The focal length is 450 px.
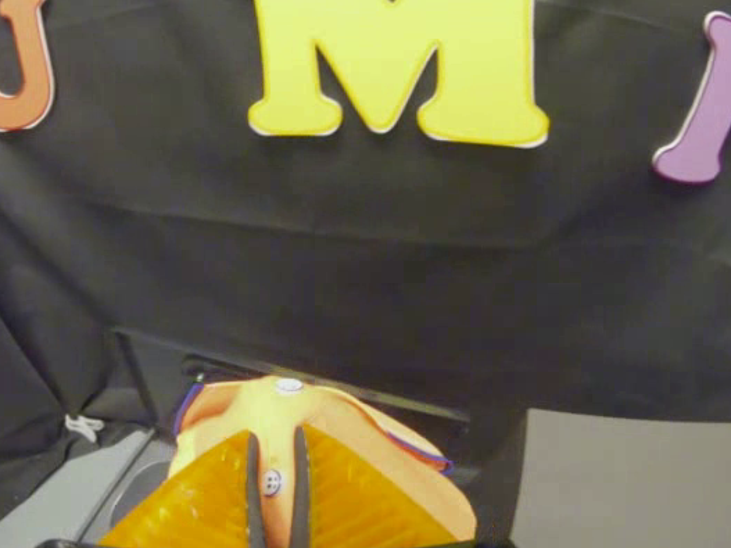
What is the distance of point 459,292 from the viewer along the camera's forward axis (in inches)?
26.52

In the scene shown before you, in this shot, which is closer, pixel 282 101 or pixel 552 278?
pixel 282 101

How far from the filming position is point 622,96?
42.0 centimetres

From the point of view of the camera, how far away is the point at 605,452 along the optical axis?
0.291 m

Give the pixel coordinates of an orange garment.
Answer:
(271, 408)

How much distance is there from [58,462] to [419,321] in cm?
123.3

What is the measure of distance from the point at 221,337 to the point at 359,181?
51.8 cm

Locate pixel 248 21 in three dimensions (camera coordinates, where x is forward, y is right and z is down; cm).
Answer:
(42.1, -12.0, -33.2)

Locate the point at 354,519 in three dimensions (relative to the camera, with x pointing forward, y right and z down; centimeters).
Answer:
(8.8, 0.0, 6.4)

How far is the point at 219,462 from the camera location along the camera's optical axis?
111 mm

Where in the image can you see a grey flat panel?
(652, 527)

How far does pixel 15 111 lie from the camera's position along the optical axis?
52.5 cm

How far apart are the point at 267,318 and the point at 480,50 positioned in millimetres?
611

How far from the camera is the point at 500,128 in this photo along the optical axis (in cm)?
47.5

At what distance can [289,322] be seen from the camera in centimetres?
79.2

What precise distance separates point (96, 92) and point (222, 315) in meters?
0.513

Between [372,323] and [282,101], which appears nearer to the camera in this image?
[282,101]

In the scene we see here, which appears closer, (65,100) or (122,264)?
(65,100)

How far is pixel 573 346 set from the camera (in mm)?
717
